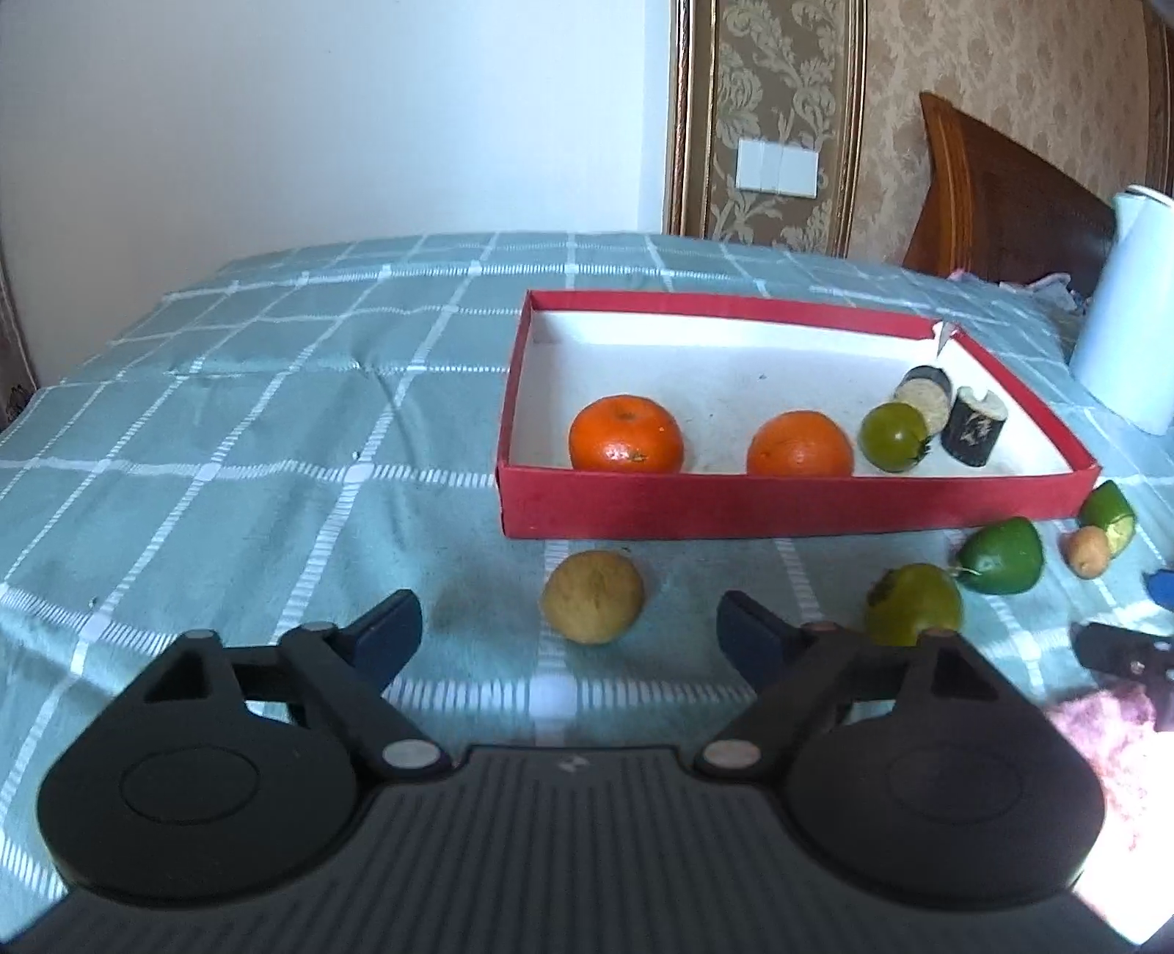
Input: Distance between the yellowish round fruit at (593, 596) and the red tray at (793, 507) please
Roughly is fine.
Output: Around 88 millimeters.
Input: Set the gripper width for the yellowish round fruit at (593, 596): how wide is it? Roughly is fine.
Output: Something like 31 millimeters.
Input: how far away is the yellowish round fruit at (593, 596) from the camera in this shot
Roughly is fine.
Output: 153 millimeters, roughly.
